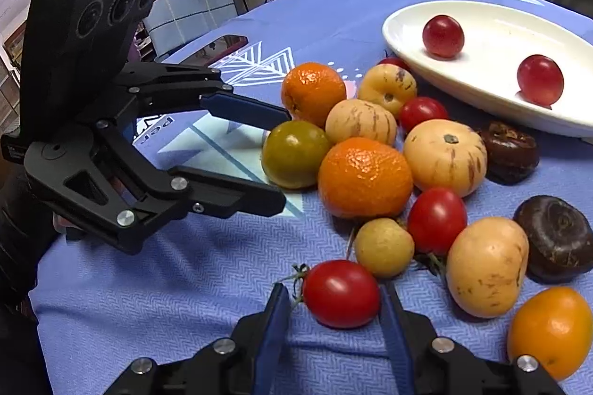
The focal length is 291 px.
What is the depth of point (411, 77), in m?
0.17
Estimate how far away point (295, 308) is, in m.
0.12
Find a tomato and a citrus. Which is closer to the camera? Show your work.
Tomato: pixel (341, 294), depth ≈ 10.7 cm
Citrus: pixel (295, 154), depth ≈ 14.9 cm
Depths: 10.7 < 14.9
Closer to the camera: tomato
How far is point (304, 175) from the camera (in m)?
0.15
